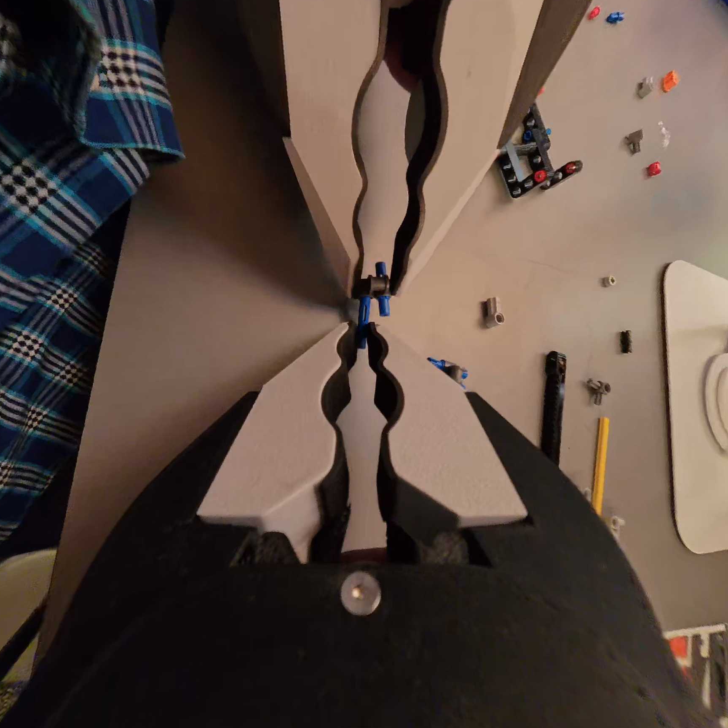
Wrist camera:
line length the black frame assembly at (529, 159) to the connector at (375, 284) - 163 millimeters
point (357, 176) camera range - 107 millimeters
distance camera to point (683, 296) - 275 millimeters
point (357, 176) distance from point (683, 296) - 312 millimeters
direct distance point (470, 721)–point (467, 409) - 59 millimeters
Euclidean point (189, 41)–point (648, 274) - 326 millimeters
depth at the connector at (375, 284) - 139 millimeters
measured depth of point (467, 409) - 88 millimeters
